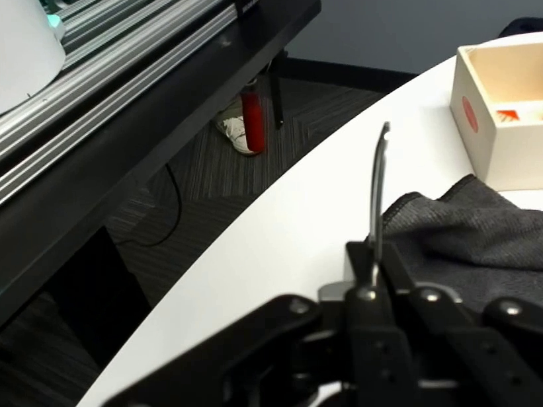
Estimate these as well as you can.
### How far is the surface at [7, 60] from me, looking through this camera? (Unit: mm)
The surface at [7, 60] sits about 291 millimetres away.

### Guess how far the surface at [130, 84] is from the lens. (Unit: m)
It's roughly 0.357 metres from the lens.

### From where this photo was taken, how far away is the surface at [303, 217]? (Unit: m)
0.388 metres.

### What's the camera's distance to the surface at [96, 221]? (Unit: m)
The surface at [96, 221] sits about 0.282 metres away.

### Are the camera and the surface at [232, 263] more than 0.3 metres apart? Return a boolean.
True

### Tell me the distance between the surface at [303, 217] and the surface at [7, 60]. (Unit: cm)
About 22.6 centimetres.

